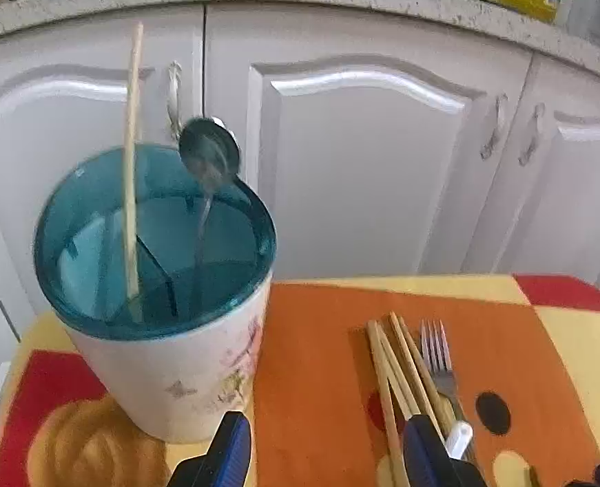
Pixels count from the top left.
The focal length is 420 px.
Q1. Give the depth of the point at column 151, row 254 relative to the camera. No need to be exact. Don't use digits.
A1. Twenty-five centimetres.

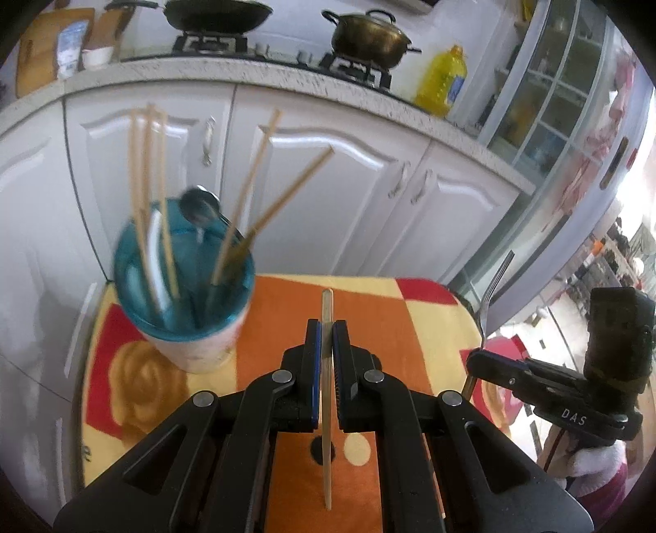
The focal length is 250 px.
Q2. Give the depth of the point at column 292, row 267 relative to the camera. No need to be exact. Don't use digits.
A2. Seventy-seven centimetres.

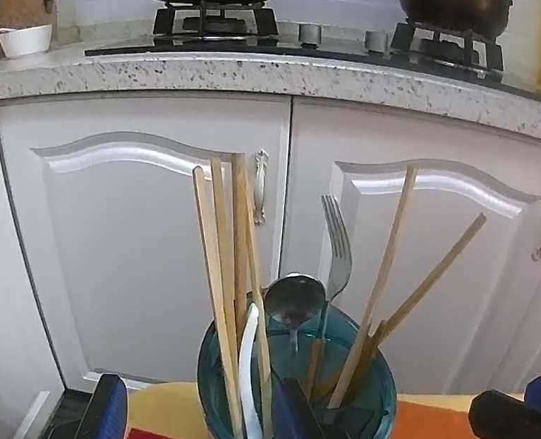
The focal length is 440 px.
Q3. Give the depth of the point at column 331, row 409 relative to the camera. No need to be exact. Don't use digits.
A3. Twenty-seven centimetres.

